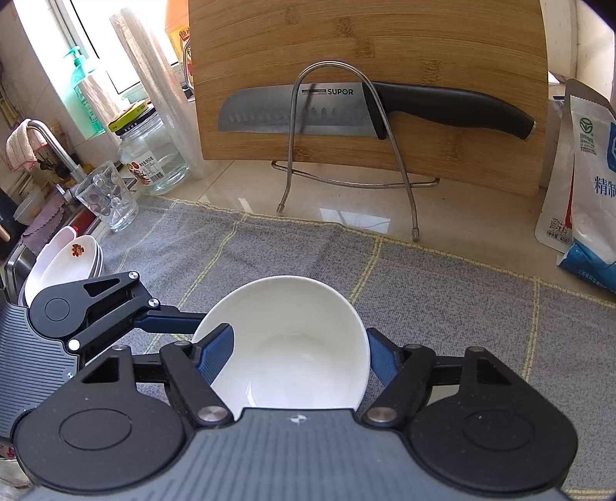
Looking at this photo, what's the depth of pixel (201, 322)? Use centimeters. 17.1 cm
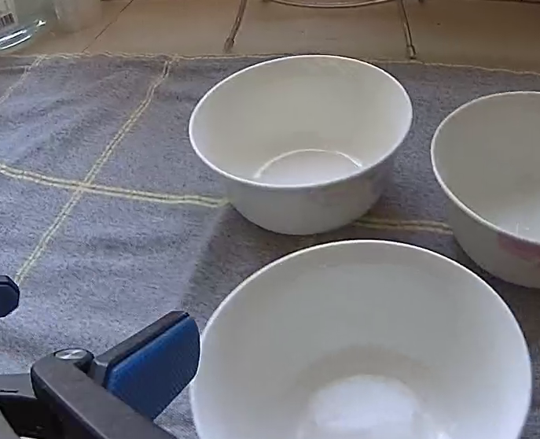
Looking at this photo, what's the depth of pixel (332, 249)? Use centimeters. 22.4 cm
